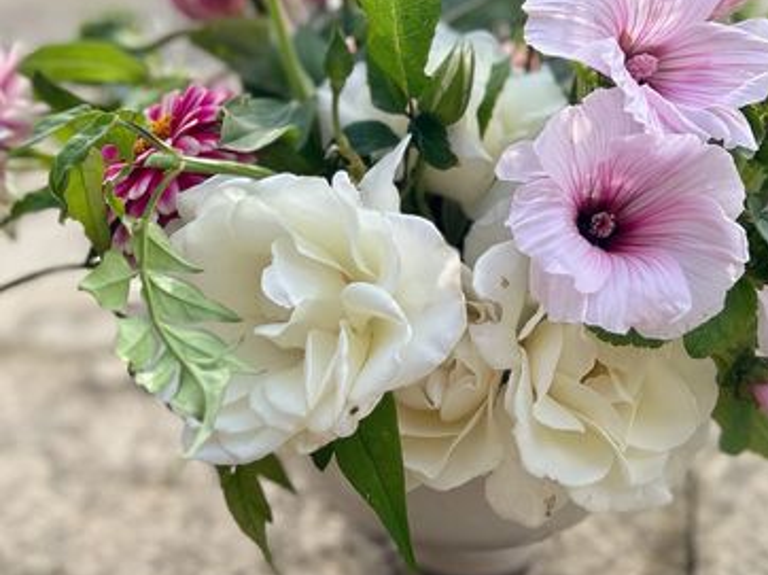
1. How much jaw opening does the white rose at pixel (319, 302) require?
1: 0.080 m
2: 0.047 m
1
